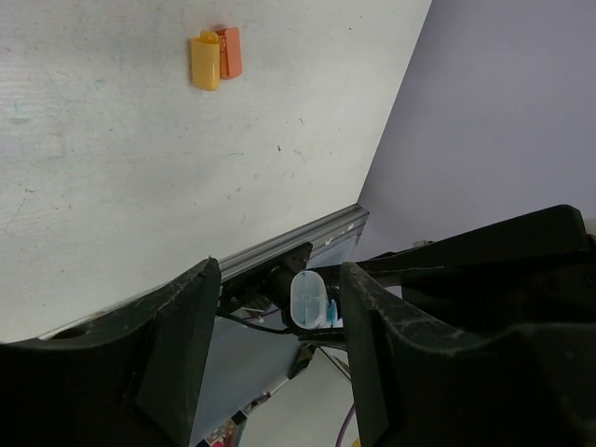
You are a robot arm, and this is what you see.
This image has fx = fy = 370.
Find which of the surface at <454, 246> and the surface at <61, 119> lies farther from the camera.
=> The surface at <61, 119>
what depth is the surface at <548, 51> at
=> ~50.9cm
The surface at <463, 249> is how far from the camera?
=> ~16.8cm
How far into the scene is the surface at <252, 148>, counting from the camera?
=> ~42.5cm
What's the distance to the surface at <353, 96> from the camera position?
=> ~52.1cm
Give the depth of the surface at <454, 53> relative to the camera.
=> ~58.3cm
If I drew a straight line from the surface at <454, 53> to the surface at <61, 119>, how long would it be?
=> ~57.4cm
